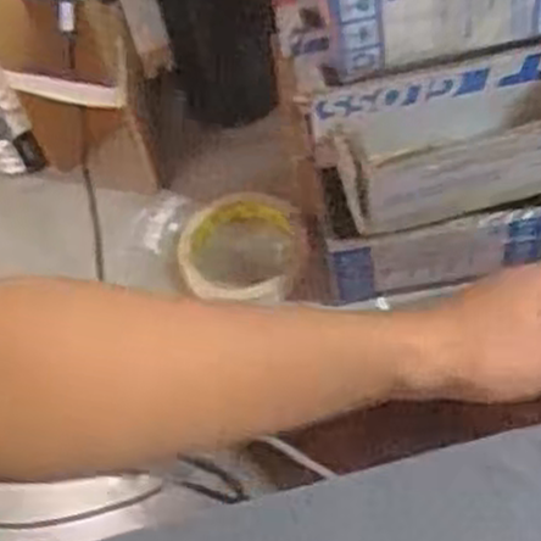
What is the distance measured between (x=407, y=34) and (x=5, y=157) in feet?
1.245

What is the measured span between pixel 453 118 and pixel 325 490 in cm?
27.6

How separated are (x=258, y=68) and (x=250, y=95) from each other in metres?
0.034

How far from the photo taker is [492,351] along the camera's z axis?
46.1cm

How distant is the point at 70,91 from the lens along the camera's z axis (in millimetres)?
699

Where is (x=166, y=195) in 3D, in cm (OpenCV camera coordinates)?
(-8.2, -5.9, 78.3)

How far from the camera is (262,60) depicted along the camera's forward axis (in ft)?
2.514

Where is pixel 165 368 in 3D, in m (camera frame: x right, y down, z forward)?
(-0.046, 0.043, 0.429)

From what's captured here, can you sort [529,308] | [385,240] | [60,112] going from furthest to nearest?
[60,112] → [385,240] → [529,308]

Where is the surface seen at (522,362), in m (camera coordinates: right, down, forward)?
(0.125, 0.046, 0.465)

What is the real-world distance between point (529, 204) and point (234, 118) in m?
0.283

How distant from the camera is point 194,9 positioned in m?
0.739

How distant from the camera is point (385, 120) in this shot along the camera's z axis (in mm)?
636

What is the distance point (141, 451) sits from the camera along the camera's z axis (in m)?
0.433

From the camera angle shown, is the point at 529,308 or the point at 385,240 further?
the point at 385,240

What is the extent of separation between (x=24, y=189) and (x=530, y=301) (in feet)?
1.643

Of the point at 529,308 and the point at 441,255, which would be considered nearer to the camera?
the point at 529,308

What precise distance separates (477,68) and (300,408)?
27.6 centimetres

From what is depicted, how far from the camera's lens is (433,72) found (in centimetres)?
60.8

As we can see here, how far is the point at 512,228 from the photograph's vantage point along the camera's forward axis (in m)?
0.652

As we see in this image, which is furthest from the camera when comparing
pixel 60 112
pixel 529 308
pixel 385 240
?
pixel 60 112

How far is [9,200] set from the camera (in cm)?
83.2

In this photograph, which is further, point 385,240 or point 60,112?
point 60,112
